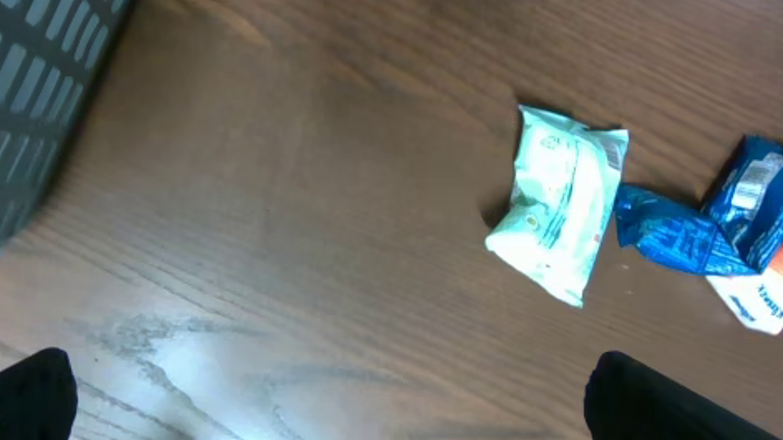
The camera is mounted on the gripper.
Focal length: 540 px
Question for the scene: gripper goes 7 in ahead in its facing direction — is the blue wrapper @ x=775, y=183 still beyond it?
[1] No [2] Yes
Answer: 2
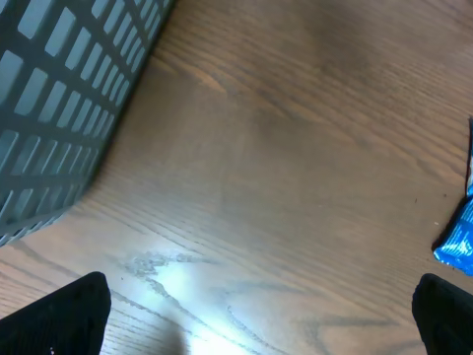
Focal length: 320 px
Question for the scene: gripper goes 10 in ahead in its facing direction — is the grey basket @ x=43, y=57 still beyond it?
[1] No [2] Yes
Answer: 1
